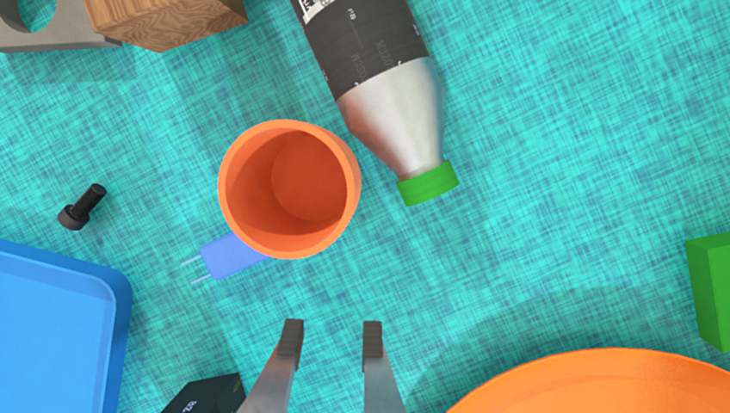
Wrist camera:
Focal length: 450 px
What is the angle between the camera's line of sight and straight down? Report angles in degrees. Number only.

11

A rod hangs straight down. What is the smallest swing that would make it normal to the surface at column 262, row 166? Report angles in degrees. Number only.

83

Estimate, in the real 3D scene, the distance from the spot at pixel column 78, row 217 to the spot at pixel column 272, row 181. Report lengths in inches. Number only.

5

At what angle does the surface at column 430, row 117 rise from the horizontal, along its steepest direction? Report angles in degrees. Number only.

47

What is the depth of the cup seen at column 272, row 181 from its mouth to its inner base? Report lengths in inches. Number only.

2

